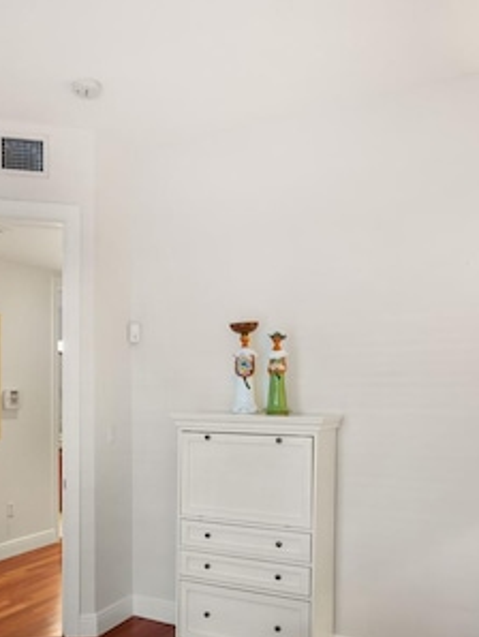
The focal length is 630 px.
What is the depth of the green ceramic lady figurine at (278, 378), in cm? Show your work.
Endpoints: (277, 331), (277, 415)
True size ≈ 39.3 cm
Size in the image = 415 - 331 = 84 px
Distance from the camera = focal length * true size / size in the image = 630 * 39.3 / 84 = 294.8 cm
